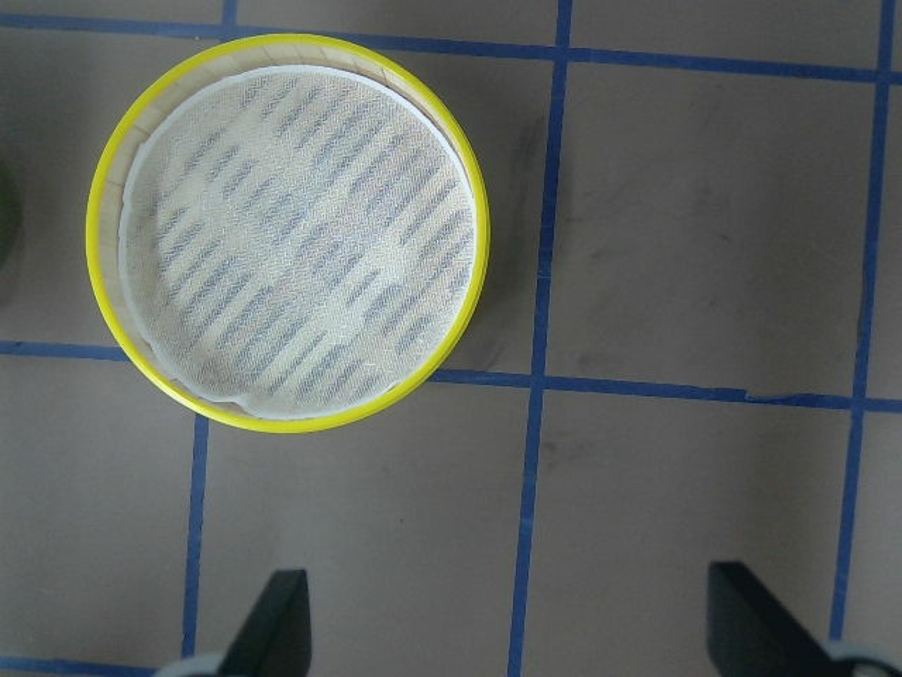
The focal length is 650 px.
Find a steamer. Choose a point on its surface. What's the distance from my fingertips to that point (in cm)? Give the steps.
Where the fingertips would meet: pixel (503, 579), depth ≈ 16.0 cm
Steamer: pixel (479, 270), depth ≈ 37.6 cm
Forward = object depth - fingertip depth = 37.6 - 16.0 = 21.6 cm
Right of the fingertips ≈ 0.1 cm
Down from the fingertips ≈ -9.7 cm
Straight-line distance = sqrt(forward^2 + right^2 + down^2) = sqrt(21.6^2 + 0.1^2 + (-9.7)^2) = 23.7 cm
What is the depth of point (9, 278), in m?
0.475
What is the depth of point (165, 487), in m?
0.480
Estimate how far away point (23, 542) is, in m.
0.482
